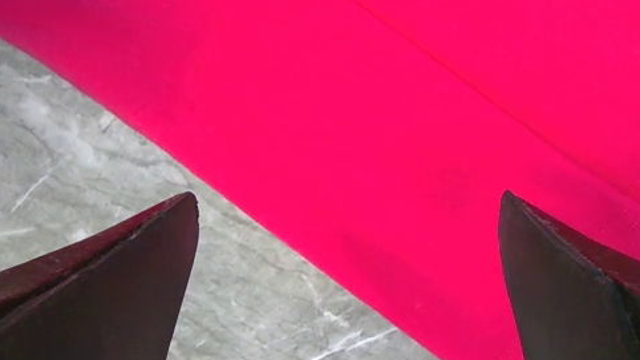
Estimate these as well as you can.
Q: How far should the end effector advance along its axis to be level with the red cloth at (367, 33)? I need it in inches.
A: About 4.0 in.
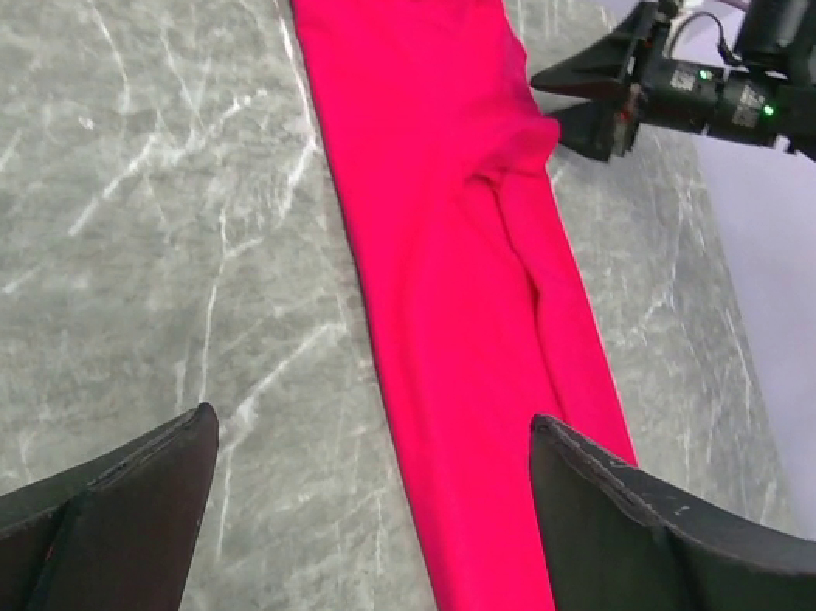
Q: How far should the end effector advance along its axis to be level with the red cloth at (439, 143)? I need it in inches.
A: About 14.0 in.
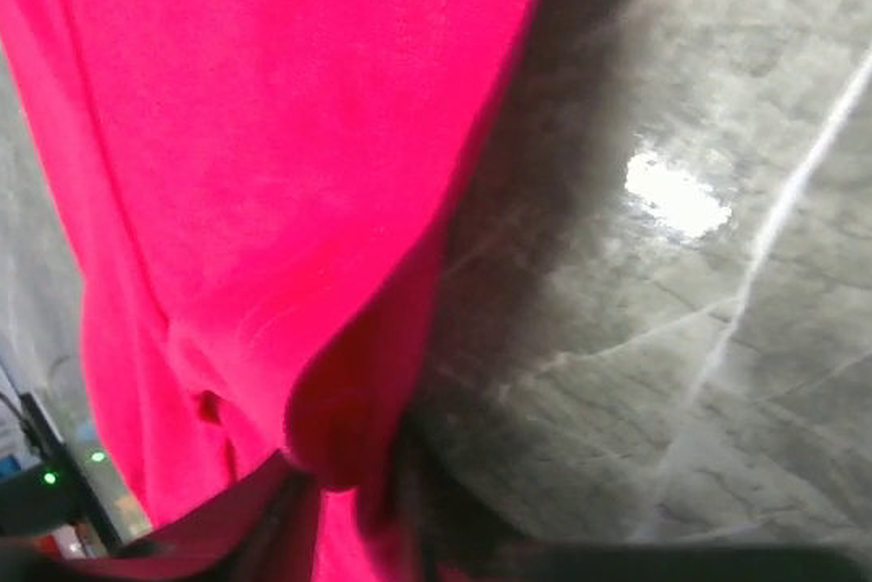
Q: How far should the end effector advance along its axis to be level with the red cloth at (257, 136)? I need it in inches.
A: About 1.9 in.
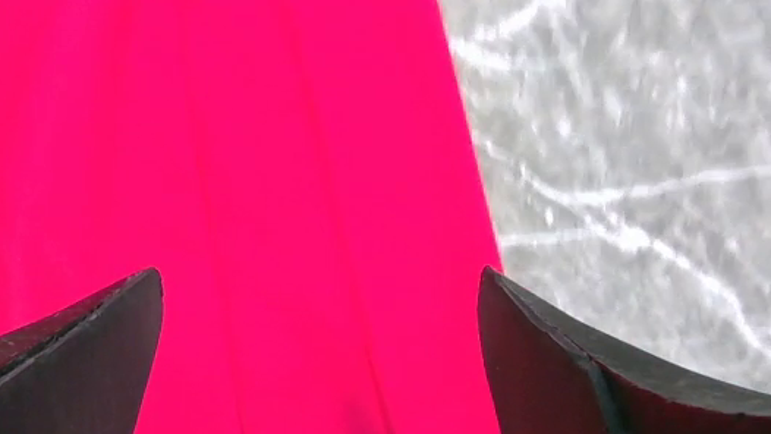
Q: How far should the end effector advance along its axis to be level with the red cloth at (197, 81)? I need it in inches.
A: About 5.9 in.
